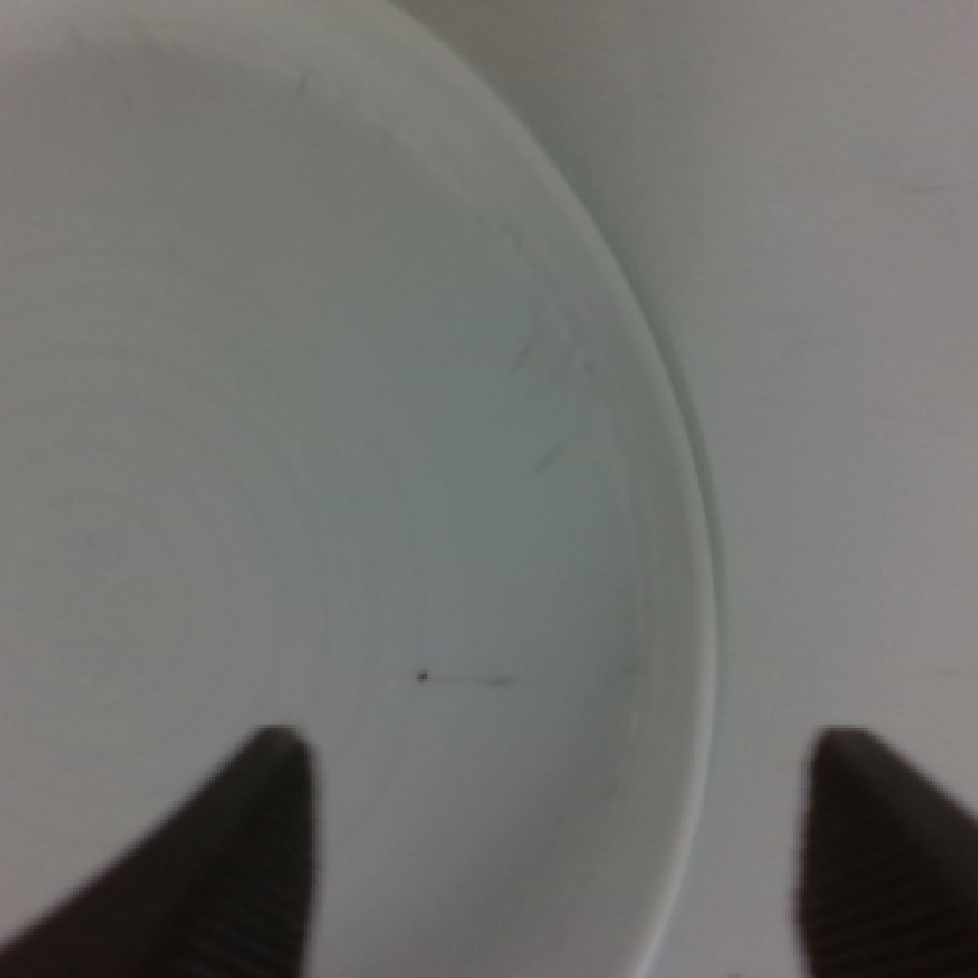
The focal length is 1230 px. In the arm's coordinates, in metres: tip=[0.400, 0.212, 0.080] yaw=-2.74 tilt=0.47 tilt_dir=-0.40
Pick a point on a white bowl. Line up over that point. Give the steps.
White bowl: pixel (156, 433)
Where the gripper would land: (682, 697)
Error right in the image ≈ -0.076 m
Error up in the image ≈ 0.038 m
Image right, in the arm's axes = (cos(yaw), sin(yaw)) = (cos(-2.74), sin(-2.74)) = (-0.920, -0.391)
Image up, in the arm's axes = (-sin(yaw), cos(yaw)) = (0.391, -0.920)
Move = error right × image right + error up × image up = -0.076 × (-0.920, -0.391) + 0.038 × (0.391, -0.920) = (0.085, -0.005) m
Target = tip + move = (0.400, 0.212) + (0.085, -0.005) = (0.485, 0.207) m
Length of the move = √(0.085² + (-0.005)²) = 0.085 m
Lined up to begin with (within 0.02 m)? 0.085 ≥ 0.02, so no
